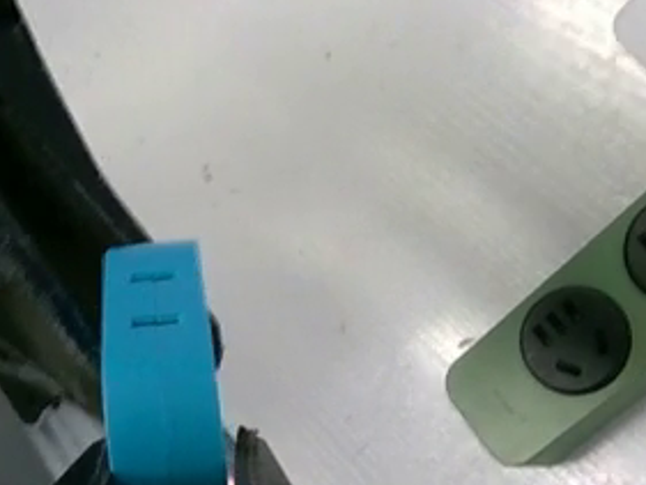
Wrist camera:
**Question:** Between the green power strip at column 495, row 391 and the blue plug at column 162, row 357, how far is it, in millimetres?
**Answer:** 214

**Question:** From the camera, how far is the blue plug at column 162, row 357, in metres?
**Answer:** 0.134

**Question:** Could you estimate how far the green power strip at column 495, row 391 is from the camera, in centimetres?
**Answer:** 32.7

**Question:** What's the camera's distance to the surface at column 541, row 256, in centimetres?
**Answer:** 35.6

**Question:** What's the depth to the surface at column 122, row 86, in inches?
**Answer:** 19.9

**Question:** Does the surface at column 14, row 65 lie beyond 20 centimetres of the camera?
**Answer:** no

